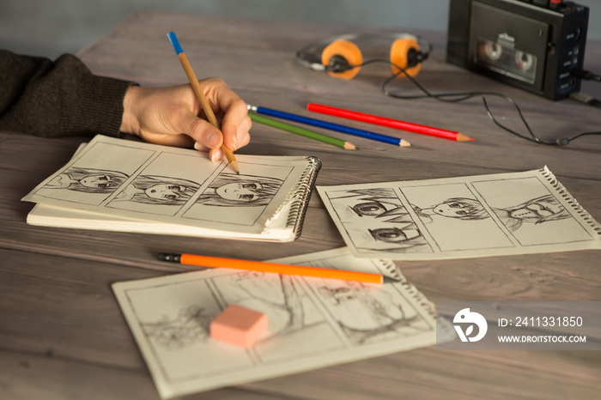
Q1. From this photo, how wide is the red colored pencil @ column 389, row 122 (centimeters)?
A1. 0.8cm

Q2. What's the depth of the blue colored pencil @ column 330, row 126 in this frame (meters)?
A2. 0.866m

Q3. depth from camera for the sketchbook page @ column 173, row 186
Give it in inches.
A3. 29.4in

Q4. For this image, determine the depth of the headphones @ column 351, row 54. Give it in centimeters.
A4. 98.8cm

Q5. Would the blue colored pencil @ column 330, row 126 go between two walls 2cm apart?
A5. Yes

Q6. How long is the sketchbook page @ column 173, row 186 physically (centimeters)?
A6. 21.0cm

